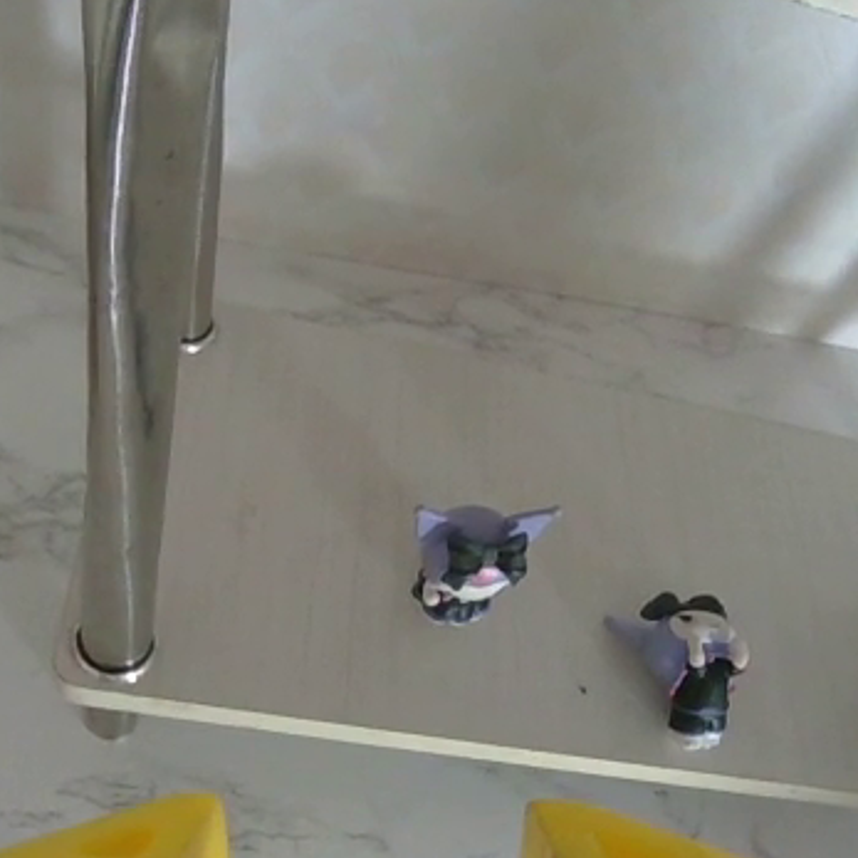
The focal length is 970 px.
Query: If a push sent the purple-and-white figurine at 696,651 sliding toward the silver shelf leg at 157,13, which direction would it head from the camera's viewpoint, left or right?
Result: left
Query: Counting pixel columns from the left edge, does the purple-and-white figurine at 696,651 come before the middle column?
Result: no
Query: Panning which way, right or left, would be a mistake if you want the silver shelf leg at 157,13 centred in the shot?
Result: right
